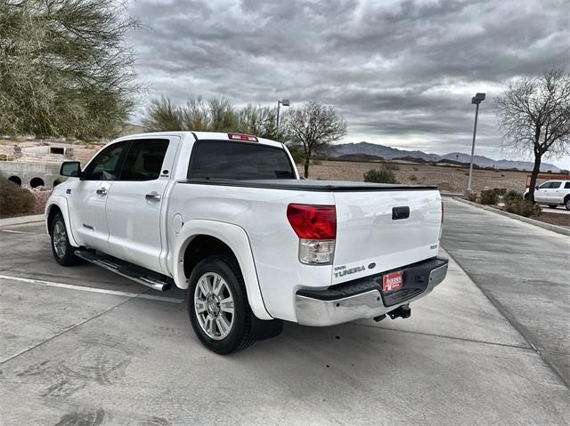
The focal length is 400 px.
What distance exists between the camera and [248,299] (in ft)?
9.88

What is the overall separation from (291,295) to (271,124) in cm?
2540

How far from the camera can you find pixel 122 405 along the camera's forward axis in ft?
8.77

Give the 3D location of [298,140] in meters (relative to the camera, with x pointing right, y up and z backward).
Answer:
(1.12, 5.85, -32.75)

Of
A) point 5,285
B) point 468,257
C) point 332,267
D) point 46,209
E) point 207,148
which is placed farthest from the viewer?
point 468,257

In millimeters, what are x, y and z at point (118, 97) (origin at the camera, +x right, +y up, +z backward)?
(-5061, 3509, -12234)

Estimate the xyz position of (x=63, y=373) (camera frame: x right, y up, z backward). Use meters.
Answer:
(-1.66, -1.21, -3.03)

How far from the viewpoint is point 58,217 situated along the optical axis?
5.91 metres

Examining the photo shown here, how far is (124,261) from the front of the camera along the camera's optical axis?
4.74 metres

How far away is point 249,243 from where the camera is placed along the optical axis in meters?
2.94

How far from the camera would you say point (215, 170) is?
4254 millimetres

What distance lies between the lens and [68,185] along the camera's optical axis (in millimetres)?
5633

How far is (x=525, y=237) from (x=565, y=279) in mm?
4912

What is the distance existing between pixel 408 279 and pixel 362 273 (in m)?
0.61

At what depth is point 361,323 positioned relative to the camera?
4301 mm

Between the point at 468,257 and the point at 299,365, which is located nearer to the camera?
the point at 299,365

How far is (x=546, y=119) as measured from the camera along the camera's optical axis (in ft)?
63.5

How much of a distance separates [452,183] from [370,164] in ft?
88.2

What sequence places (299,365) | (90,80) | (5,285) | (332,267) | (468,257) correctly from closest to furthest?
(332,267) → (299,365) → (5,285) → (468,257) → (90,80)

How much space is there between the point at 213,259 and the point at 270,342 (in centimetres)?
101

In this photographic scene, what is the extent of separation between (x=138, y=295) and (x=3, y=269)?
7.94 ft

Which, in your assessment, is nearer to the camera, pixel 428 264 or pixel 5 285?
pixel 428 264

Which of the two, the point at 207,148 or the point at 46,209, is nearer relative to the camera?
the point at 207,148
